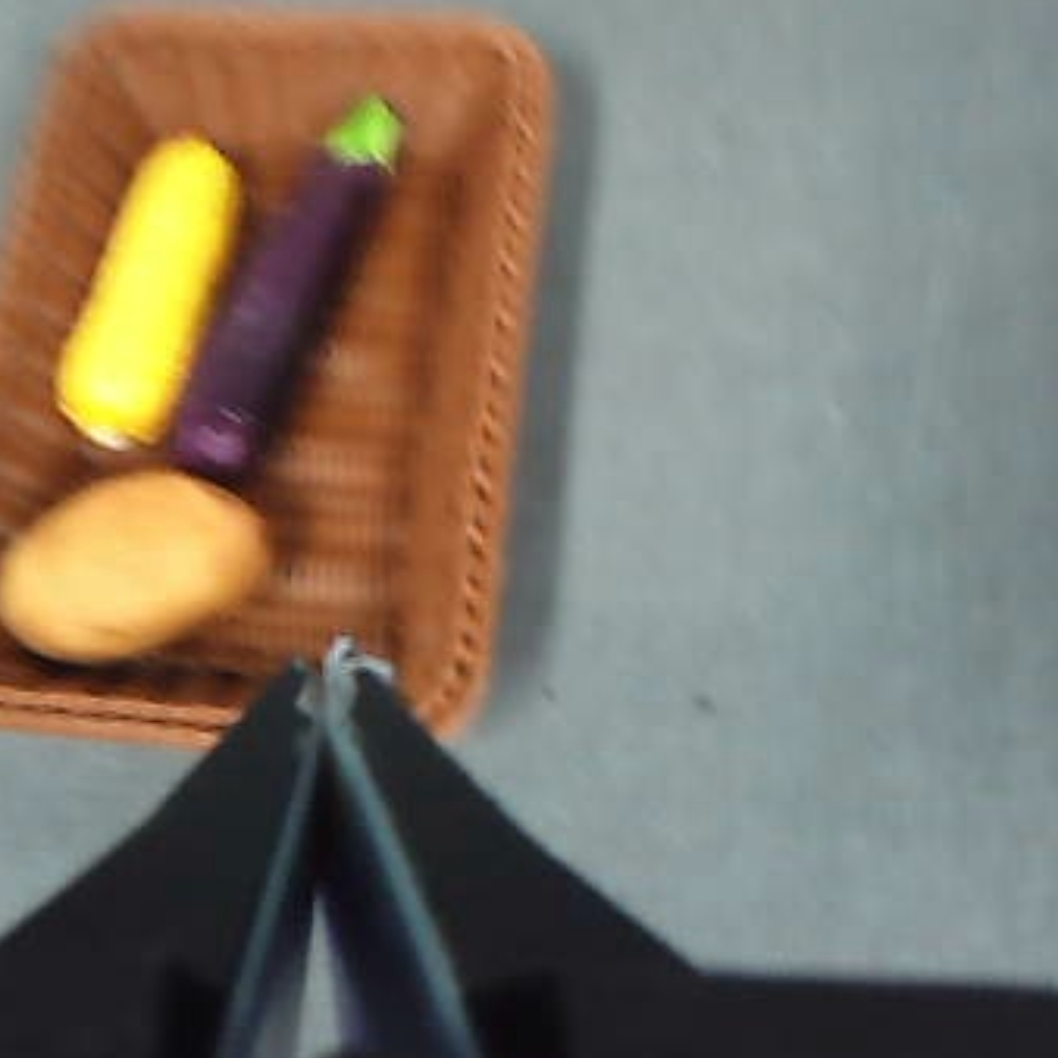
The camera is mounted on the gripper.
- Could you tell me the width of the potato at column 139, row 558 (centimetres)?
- Close to 5.9 centimetres.
